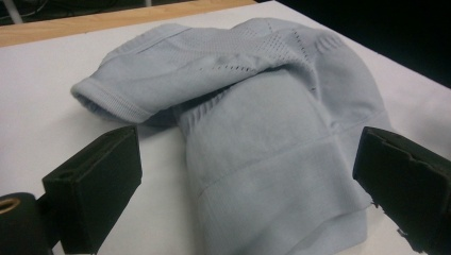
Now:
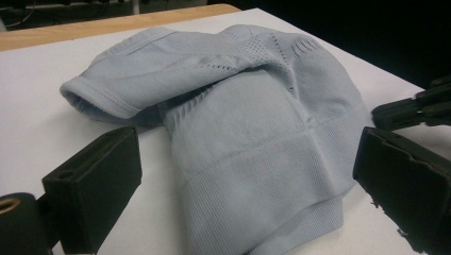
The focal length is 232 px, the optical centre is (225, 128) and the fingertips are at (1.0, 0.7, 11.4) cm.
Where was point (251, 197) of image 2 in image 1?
[270, 209]
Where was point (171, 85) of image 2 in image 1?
[186, 89]
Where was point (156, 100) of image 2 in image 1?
[171, 104]
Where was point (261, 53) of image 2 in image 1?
[281, 52]
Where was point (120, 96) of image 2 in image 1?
[133, 100]
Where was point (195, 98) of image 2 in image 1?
[211, 99]
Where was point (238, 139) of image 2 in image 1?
[257, 146]
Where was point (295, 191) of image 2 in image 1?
[316, 203]
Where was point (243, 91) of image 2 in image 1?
[262, 94]
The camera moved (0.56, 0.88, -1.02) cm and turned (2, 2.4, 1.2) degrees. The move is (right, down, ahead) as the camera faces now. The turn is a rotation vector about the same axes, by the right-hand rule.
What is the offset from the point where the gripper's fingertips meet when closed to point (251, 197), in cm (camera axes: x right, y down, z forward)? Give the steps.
Same point in image 1: (270, 209)
Lens distortion: small
With the camera's turn undone = (270, 209) rotated by (-2, -2.4, -1.2) degrees = (262, 217)
Disparity in y = 217 − 197 = 20 px
Pixels from centre = 217 − 128 = 89 px
Depth = (focal length × move down − pixels from centre × move ahead) ÷ disparity = (232 × 0.88 − 89 × (-1.02)) ÷ 20 = (204.16 − (-90.78)) ÷ 20 = 294.94 ÷ 20 = 14.7 cm
Right of the camera = (x − centre x) × depth ÷ focal length = (251 − 225) × 14.7 ÷ 232 = 1.6 cm
Down from the camera = (y − centre y) × depth ÷ focal length = (197 − 128) × 14.7 ÷ 232 = 4.4 cm
From the fingertips = (right, down, depth) − fingertips = (1.6, 4.4, 14.7) − (1.0, 0.7, 11.4) = (0.6, 3.7, 3.3) cm
Would the fingertips close on that exact spot? no
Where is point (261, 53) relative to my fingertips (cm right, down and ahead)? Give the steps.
Same point in image 1: (281, 52)
Lens distortion: small
With the camera's turn undone = (281, 52) rotated by (-2, -2.4, -1.2) degrees = (269, 60)
Disparity in x = 269 − 261 = 8 px, too small to triangulate
Depth by eye ≈ 20.9 cm
Right of the camera = (x − centre x) × depth ÷ focal length = (261 − 225) × 20.9 ÷ 232 = 3.2 cm
Down from the camera = (y − centre y) × depth ÷ focal length = (53 − 128) × 20.9 ÷ 232 = -6.8 cm
From the fingertips = (right, down, depth) − fingertips = (3.2, -6.8, 20.9) − (1.0, 0.7, 11.4) = (2.2, -7.5, 9.5) cm
Would the fingertips close on that exact spot? no
